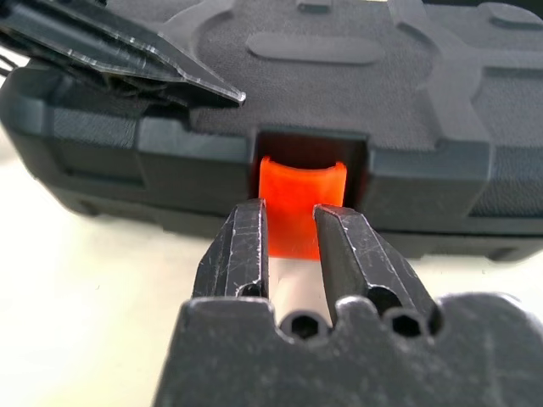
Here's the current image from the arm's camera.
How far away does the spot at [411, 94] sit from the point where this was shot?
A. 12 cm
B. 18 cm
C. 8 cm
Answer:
A
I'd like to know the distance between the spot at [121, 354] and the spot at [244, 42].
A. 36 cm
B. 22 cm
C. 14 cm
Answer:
C
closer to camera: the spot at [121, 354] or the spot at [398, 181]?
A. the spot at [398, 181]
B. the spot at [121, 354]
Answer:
A
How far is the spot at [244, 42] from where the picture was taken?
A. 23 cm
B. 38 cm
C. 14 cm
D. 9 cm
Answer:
C
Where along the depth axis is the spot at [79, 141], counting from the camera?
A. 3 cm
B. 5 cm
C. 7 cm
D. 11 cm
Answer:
D
